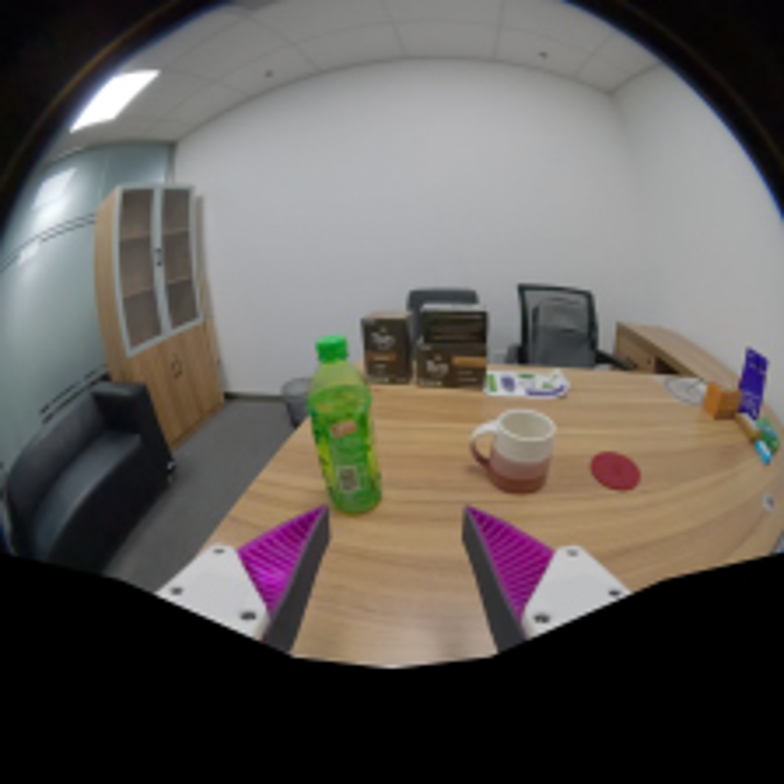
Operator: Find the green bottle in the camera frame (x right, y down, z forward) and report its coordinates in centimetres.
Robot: -5.0, 0.9, 27.0
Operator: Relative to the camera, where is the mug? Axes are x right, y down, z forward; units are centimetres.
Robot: 14.0, 7.0, 31.5
